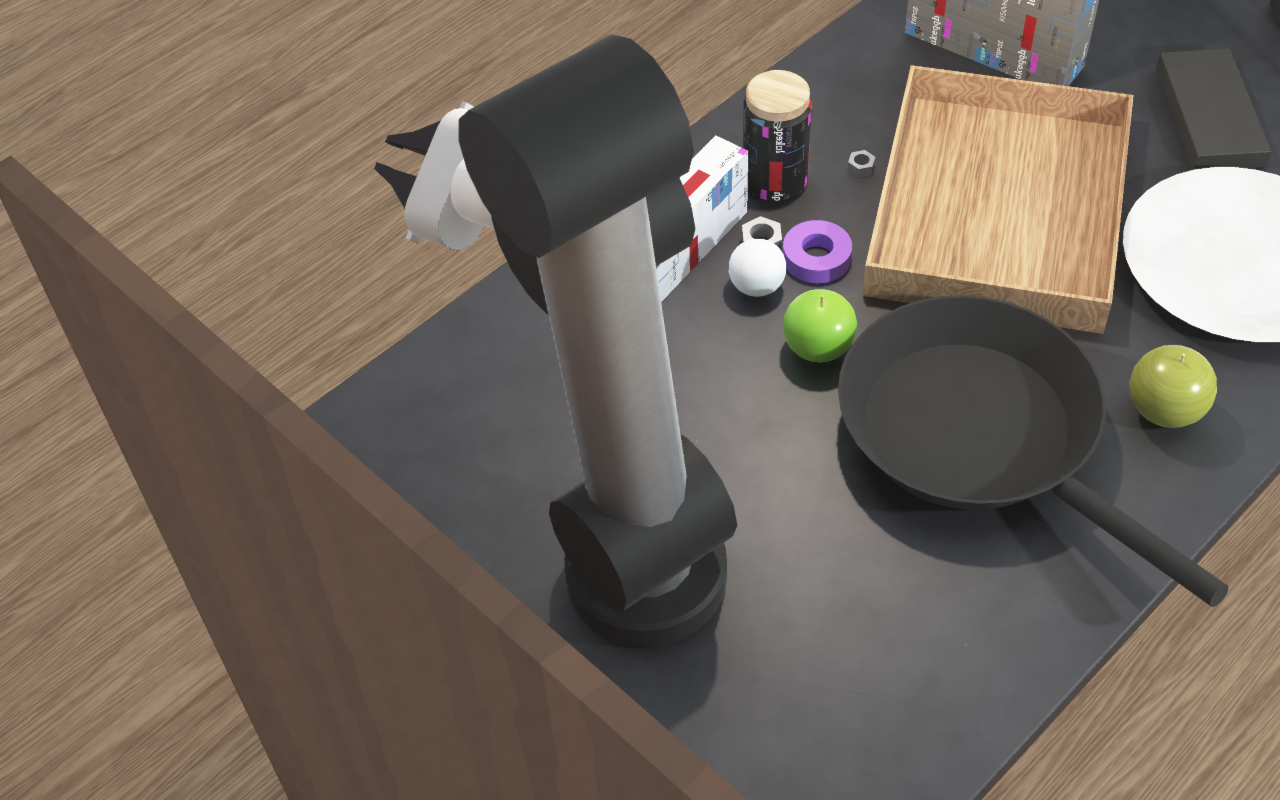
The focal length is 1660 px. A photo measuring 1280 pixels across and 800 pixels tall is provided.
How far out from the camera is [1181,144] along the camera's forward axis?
176.1cm

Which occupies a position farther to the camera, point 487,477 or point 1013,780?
point 1013,780

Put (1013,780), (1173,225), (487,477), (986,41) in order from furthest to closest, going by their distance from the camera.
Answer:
(1013,780) > (986,41) > (1173,225) > (487,477)

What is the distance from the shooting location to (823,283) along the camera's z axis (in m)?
1.659

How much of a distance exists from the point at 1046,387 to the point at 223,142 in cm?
176.1

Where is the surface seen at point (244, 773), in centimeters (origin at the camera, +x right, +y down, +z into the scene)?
(-50.8, 47.9, 213.6)

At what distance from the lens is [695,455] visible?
4.448 ft

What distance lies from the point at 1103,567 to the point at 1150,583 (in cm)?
4.1

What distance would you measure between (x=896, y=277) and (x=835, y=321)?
0.339ft

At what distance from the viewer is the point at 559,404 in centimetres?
157.8

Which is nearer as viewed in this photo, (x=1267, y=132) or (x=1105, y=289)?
(x=1105, y=289)

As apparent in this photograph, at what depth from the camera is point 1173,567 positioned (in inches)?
53.81

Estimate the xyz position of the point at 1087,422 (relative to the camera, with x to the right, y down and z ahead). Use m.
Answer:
(0.405, 0.020, 1.507)

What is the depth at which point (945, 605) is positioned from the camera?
1.427 meters

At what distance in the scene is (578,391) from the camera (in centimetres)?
122.7

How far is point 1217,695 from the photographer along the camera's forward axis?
84.69 inches

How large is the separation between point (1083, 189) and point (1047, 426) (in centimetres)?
31.7
